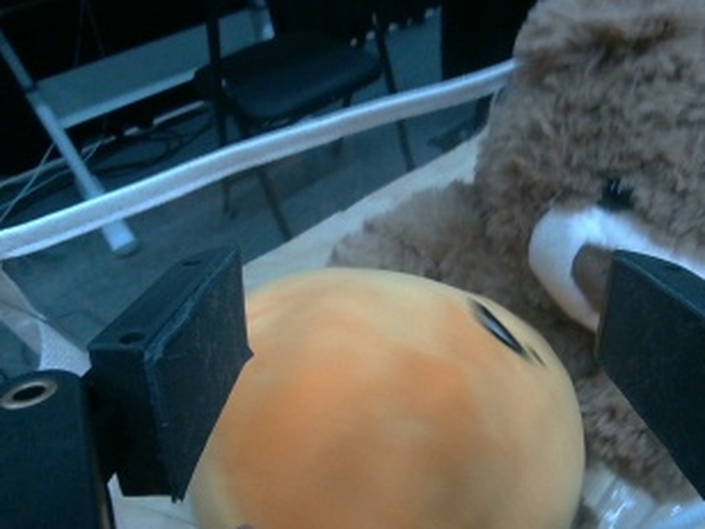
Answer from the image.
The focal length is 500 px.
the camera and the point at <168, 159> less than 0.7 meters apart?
Nope

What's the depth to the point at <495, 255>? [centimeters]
21.7 centimeters

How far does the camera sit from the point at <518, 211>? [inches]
7.2 inches

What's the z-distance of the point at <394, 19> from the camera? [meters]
2.344 meters

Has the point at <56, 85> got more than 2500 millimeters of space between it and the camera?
Nope

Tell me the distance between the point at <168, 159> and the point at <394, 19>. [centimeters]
127.7 centimeters

